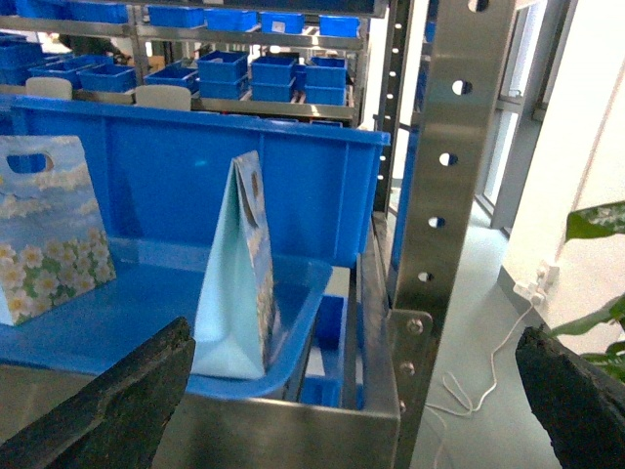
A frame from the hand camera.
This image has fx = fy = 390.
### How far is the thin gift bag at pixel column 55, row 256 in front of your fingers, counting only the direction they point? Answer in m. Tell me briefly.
Roughly 0.226 m.

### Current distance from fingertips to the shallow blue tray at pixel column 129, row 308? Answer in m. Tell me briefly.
approx 0.338 m

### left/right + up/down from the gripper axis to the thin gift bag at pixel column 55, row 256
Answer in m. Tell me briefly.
It's 0.259 m to the left and 0.121 m down.

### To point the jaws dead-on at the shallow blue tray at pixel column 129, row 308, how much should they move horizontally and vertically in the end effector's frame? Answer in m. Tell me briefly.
It's 0.197 m to the left and 0.172 m down.

